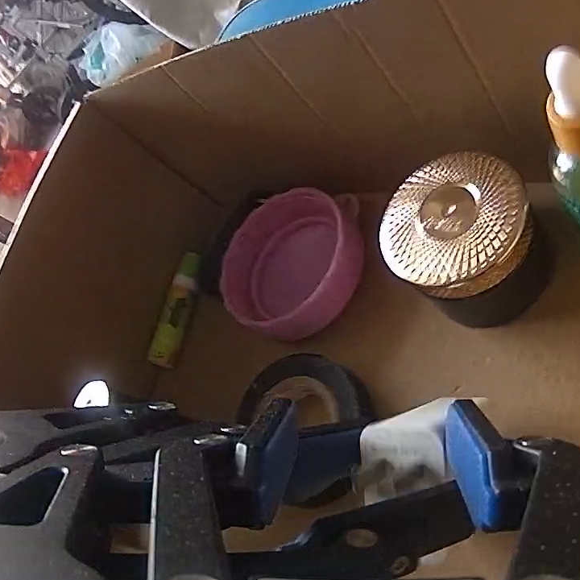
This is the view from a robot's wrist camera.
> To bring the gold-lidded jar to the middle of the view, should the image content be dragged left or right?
left
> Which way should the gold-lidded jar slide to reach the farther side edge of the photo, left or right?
left
